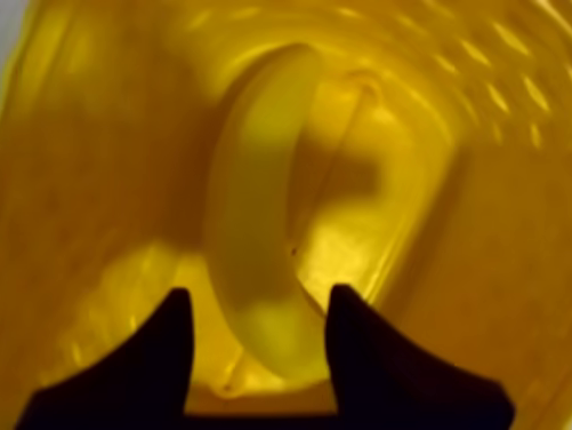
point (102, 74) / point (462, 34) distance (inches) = 5
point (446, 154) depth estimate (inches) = 8
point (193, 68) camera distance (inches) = 7
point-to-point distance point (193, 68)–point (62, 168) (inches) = 3
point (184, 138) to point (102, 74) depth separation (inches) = 2
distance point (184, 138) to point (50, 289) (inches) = 3
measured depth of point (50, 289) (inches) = 6
